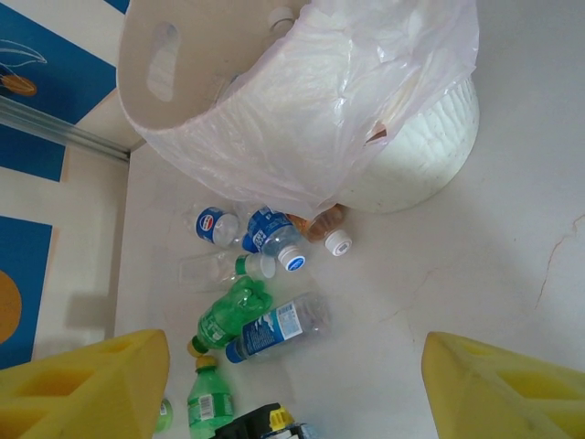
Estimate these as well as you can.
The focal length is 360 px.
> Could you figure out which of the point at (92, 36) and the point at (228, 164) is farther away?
The point at (92, 36)
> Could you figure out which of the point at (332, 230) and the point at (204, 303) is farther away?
The point at (204, 303)
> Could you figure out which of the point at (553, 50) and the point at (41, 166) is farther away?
The point at (41, 166)
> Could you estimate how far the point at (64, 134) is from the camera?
~86.2cm
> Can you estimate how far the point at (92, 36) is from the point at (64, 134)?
~32.1cm
